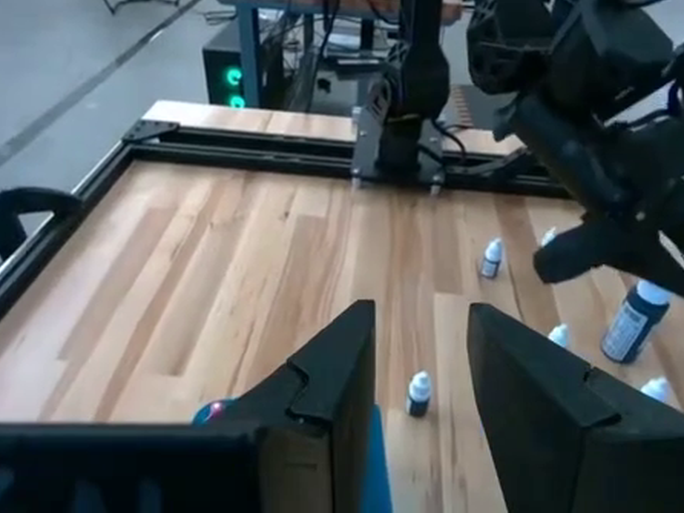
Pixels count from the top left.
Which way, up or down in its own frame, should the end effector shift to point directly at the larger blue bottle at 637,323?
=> It's down.
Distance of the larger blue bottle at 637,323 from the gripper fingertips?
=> 40.9 centimetres from the fingertips.
